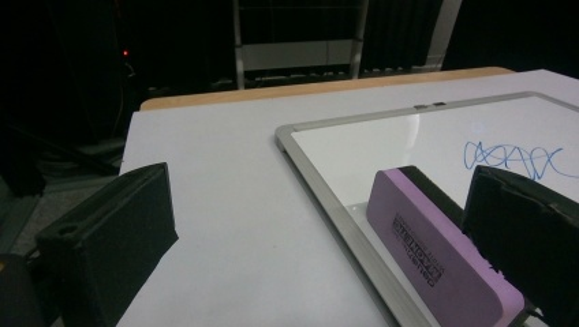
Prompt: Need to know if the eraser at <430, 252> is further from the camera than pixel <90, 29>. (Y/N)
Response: N

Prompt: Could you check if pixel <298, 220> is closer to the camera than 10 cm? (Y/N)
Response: N

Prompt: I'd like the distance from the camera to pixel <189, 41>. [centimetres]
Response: about 169.8 cm

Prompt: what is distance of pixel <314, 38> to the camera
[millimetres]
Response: about 1886 mm

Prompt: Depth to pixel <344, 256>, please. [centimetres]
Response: about 21.6 cm

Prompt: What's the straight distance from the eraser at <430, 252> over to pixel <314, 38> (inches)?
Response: about 75.3 in

